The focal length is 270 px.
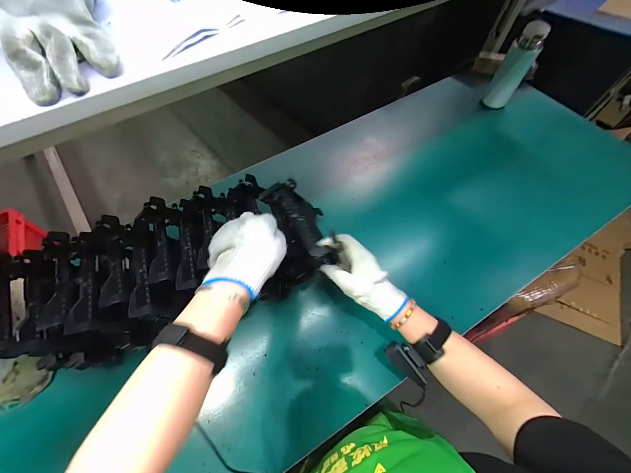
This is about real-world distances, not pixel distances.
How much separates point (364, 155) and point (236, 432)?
0.669 m

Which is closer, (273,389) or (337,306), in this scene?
(273,389)

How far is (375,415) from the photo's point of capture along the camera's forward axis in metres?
0.525

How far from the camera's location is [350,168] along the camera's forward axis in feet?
2.394

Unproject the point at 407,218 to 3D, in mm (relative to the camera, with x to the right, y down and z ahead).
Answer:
(276, -53, 801)

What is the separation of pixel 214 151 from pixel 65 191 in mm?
872

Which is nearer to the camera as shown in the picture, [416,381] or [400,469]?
[400,469]

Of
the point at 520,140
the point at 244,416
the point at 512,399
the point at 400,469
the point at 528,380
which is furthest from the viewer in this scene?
the point at 528,380

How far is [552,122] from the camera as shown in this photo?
0.633 m

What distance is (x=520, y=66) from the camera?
25.68 inches

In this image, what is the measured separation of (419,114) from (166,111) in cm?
189.8

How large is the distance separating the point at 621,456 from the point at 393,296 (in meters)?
0.257

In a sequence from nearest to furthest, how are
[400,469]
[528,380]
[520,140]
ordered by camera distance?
[400,469]
[520,140]
[528,380]

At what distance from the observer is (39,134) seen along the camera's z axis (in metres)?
0.239

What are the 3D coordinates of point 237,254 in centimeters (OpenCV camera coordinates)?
(-9.4, 2.2, 32.1)

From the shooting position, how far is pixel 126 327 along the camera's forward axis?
417mm

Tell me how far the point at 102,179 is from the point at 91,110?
2065 millimetres

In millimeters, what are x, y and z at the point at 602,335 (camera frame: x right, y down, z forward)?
(1562, 540, 1450)

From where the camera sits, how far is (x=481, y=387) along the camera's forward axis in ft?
1.177

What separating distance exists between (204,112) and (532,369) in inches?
93.70

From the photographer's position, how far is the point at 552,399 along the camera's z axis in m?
1.250

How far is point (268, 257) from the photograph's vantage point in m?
0.338
